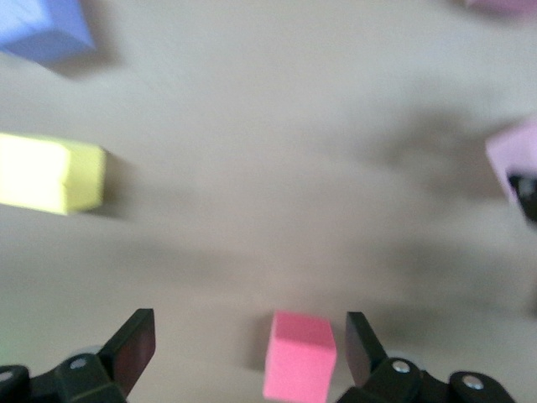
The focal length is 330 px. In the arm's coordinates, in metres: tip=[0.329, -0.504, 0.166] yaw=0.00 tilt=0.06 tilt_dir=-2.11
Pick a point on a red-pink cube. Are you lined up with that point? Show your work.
Red-pink cube: pixel (299, 356)
Going straight down, the gripper lands at: (266, 241)
Error right in the image ≈ 0.030 m
Error up in the image ≈ -0.093 m
Image right, in the arm's axes = (cos(yaw), sin(yaw)) = (cos(0.00), sin(0.00)) = (1.000, 0.000)
Image up, in the arm's axes = (-sin(yaw), cos(yaw)) = (0.000, 1.000)
Move = error right × image right + error up × image up = 0.030 × (1.000, 0.000) + (-0.093) × (0.000, 1.000) = (0.030, -0.093) m
New position = tip + move = (0.329, -0.504) + (0.030, -0.093) = (0.359, -0.597) m
Length of the move = √(0.030² + (-0.093)²) = 0.098 m
Lined up (within 0.02 m)? 0.098 ≥ 0.02, so no
